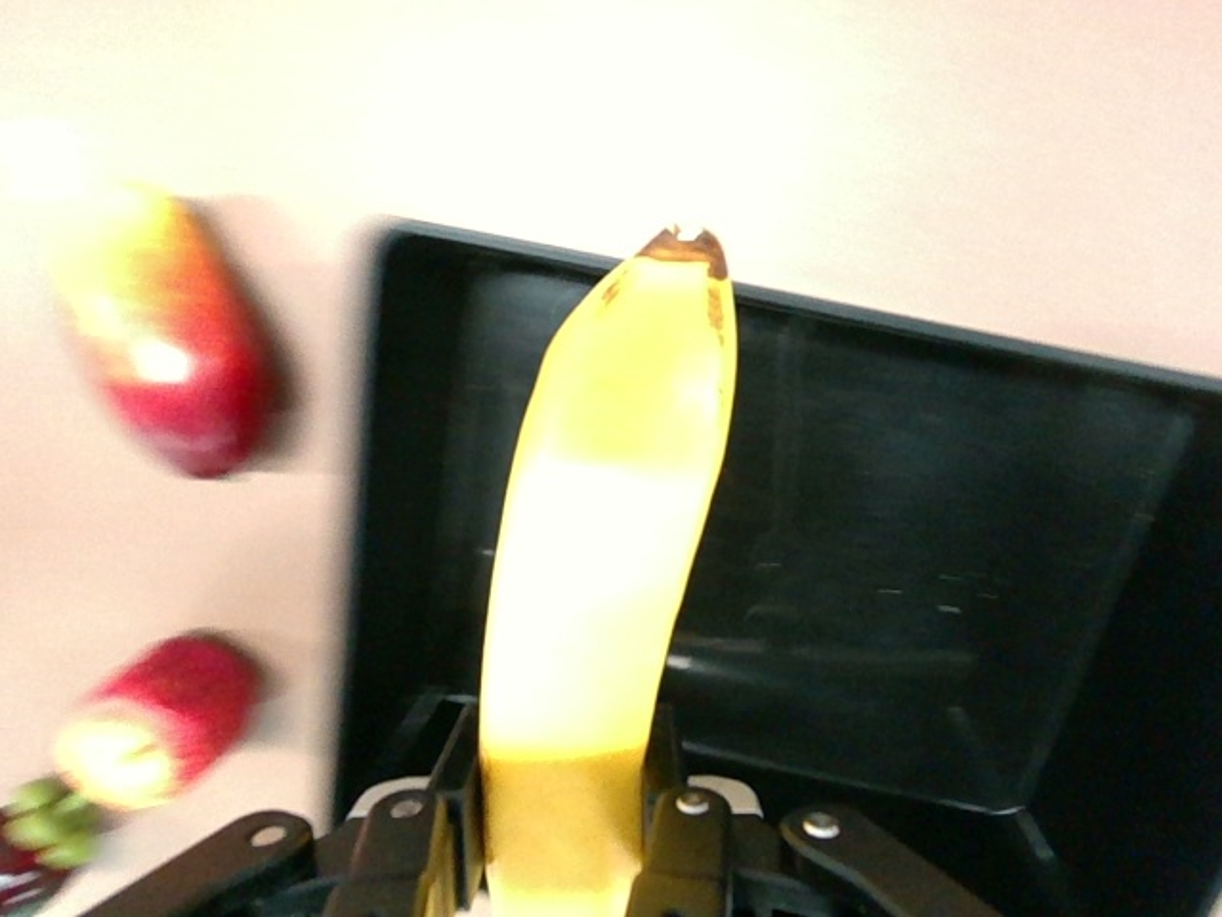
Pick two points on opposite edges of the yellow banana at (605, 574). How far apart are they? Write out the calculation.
Actual size ≈ 3.2 cm
Edge pixels: (495, 552), (684, 590)
Size in pixels = √((684 − 495)² + (590 − 552)²) = 193 px
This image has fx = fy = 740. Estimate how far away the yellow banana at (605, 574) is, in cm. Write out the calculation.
Depth = focal length × actual size ÷ size in pixels = 740 × 3.2 ÷ 193 = 12.3 cm
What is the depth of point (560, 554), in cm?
12.0
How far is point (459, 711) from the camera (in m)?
0.37
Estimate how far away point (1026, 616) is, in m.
0.34
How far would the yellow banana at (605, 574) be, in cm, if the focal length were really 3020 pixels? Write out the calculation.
Depth = focal length × actual size ÷ size in pixels = 3020 × 3.2 ÷ 193 = 50.1 cm
